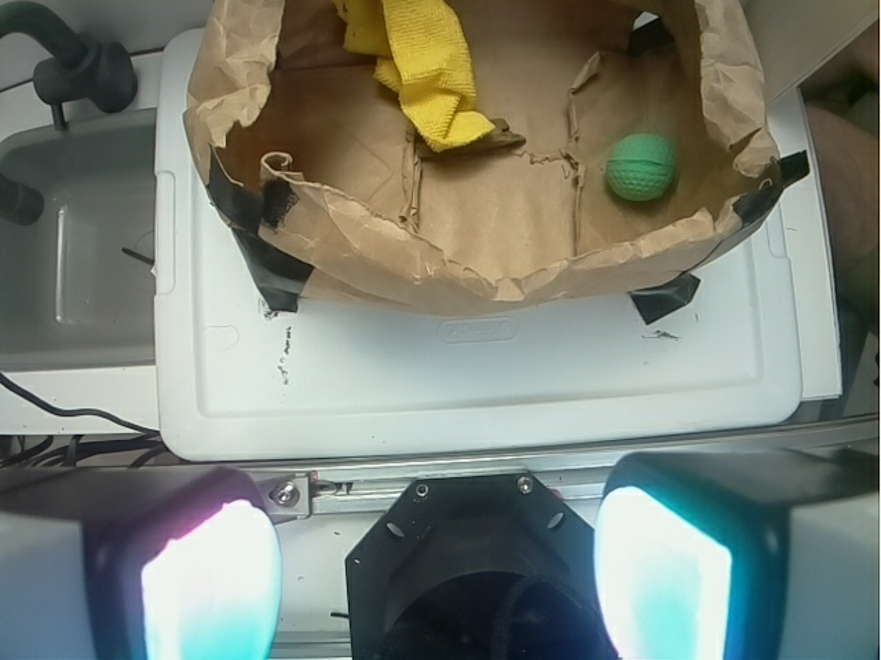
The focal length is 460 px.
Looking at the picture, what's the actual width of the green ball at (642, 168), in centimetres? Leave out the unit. 3.8
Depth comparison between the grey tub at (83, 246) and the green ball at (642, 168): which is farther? grey tub
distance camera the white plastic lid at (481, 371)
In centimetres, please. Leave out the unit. 28.3
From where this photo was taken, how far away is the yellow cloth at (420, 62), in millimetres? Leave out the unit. 241
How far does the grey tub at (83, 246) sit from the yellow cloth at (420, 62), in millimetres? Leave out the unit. 267
